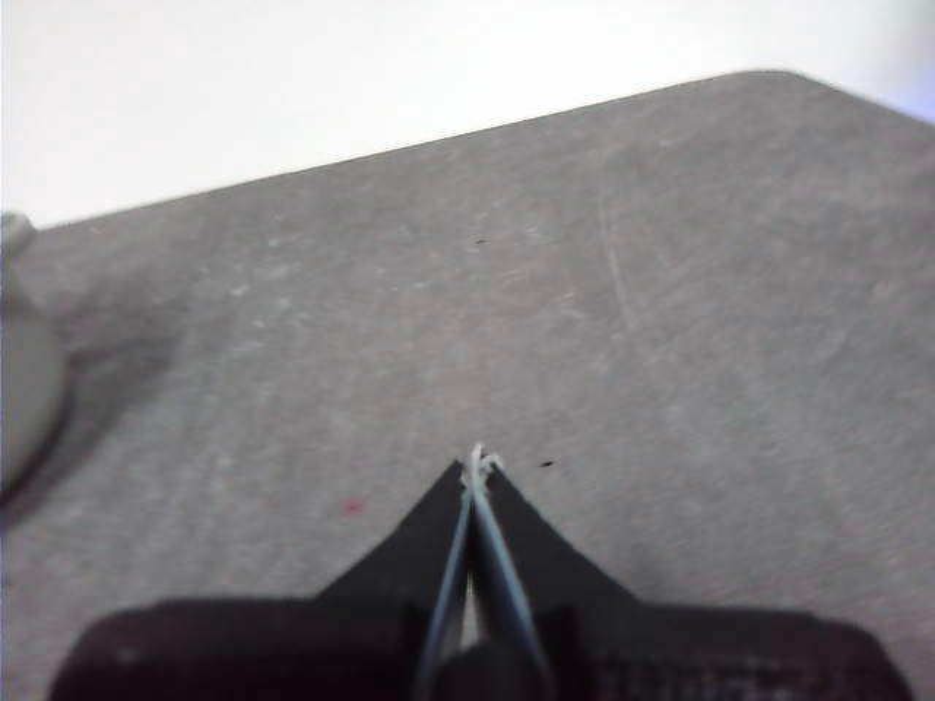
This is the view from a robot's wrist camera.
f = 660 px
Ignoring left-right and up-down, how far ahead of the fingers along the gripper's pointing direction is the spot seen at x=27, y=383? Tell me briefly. 19.6 centimetres ahead.
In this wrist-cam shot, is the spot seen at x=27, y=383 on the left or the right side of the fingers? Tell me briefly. Confirmed: left.
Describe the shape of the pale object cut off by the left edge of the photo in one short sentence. Its visible side is rounded and bulging, with a narrower part at the top.
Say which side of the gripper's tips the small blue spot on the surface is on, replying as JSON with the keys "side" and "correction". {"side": "left", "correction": "The small spot is pinkish red, not blue."}
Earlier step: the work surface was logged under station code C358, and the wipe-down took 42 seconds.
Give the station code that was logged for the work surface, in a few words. Station code C358
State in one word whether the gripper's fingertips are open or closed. Closed
